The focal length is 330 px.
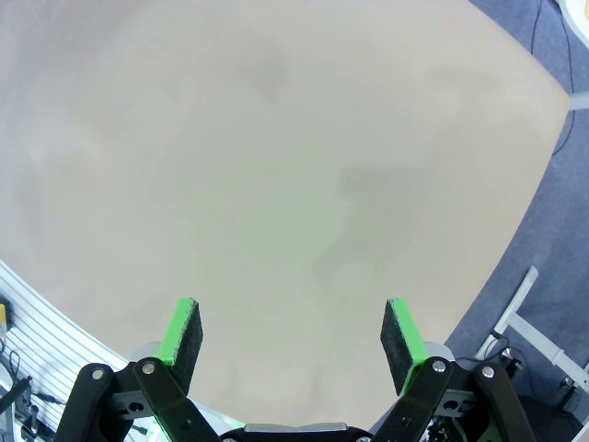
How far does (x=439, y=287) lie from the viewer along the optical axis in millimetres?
365

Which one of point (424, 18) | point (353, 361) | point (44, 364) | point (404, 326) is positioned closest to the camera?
point (404, 326)

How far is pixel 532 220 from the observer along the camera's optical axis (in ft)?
4.155

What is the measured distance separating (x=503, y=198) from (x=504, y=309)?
1327 mm

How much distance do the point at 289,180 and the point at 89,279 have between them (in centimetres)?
28.1

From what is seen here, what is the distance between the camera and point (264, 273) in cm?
35.9

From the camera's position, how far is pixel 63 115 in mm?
326

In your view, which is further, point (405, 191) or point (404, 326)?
point (405, 191)

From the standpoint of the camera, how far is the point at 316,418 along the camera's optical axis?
397 millimetres

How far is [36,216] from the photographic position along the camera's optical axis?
347mm

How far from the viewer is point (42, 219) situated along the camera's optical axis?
0.348 metres

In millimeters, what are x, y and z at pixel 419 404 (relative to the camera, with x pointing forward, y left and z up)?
(73, -32, -46)

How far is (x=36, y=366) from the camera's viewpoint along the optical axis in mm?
549

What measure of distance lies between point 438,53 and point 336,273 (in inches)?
10.94

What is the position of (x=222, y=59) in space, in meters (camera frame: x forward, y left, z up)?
(0.318, 0.080, 0.182)

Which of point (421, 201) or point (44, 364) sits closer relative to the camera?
point (421, 201)

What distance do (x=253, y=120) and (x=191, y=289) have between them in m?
0.200

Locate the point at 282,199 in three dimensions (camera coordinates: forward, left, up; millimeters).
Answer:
(345, 15, 31)

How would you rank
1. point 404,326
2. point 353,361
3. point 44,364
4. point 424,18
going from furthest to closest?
1. point 44,364
2. point 353,361
3. point 424,18
4. point 404,326

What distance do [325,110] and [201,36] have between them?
6.43 inches

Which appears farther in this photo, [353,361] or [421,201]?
[353,361]

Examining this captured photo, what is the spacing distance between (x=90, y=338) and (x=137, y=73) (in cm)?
46.3

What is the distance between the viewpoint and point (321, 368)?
0.382 m
